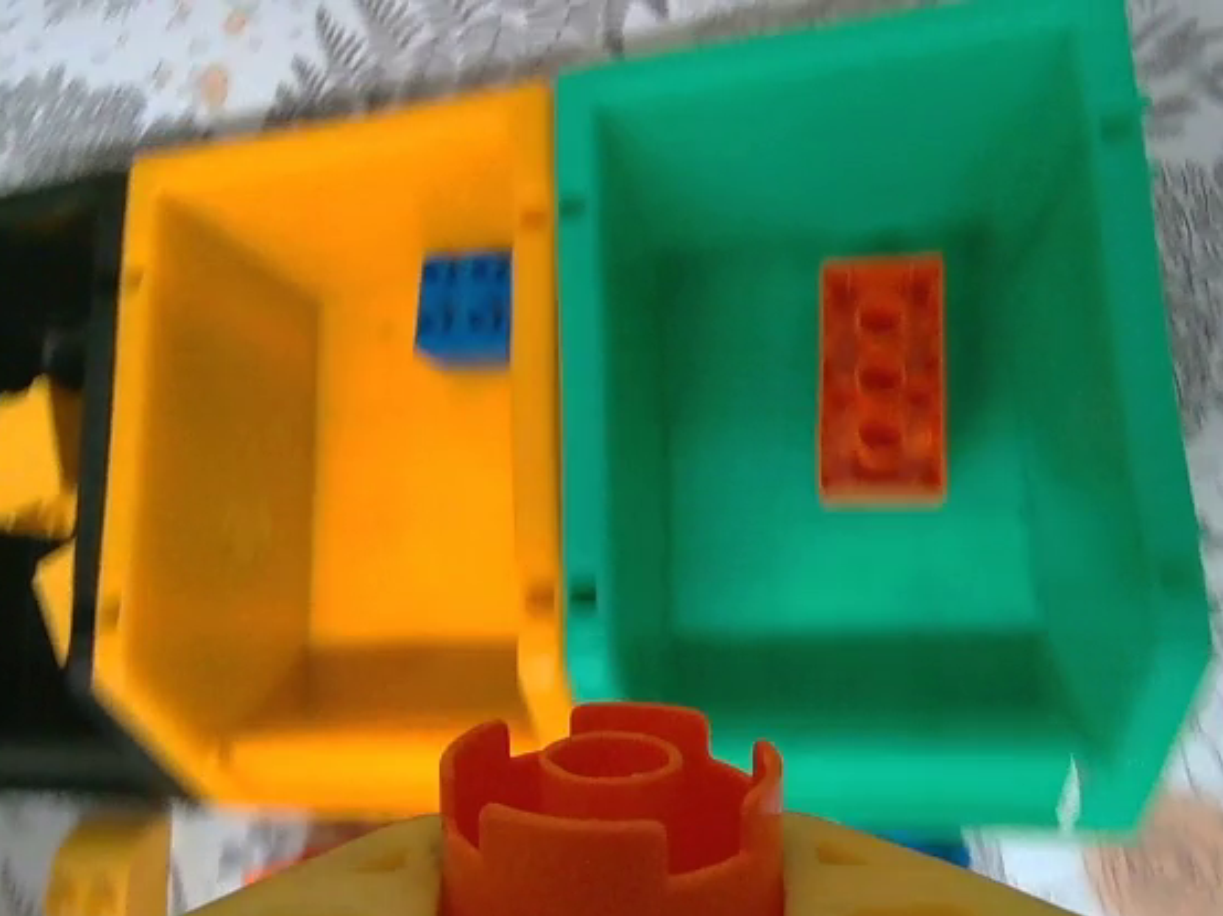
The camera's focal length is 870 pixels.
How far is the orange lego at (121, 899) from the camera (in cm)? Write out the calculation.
Physical size ≈ 3.7 cm
Edges: (47, 896), (166, 901)
Size in the image = √((166 − 47)² + (901 − 896)²) = 119 px
Distance from the camera = focal length × physical size ÷ size in the image = 870 × 3.7 ÷ 119 = 27.1 cm
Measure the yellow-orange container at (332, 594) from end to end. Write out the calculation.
Physical size ≈ 18.2 cm
Edges: (315, 128), (335, 810)
Size in the image = √((335 − 315)² + (810 − 128)²) = 682 px
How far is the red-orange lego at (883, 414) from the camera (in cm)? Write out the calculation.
Physical size ≈ 6.6 cm
Edges: (883, 257), (883, 499)
Size in the image = 499 − 257 = 242 px
Distance from the camera = focal length × physical size ÷ size in the image = 870 × 6.6 ÷ 242 = 23.7 cm
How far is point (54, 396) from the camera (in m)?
0.290
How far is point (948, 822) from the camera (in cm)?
20.5
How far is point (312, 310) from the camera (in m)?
0.289
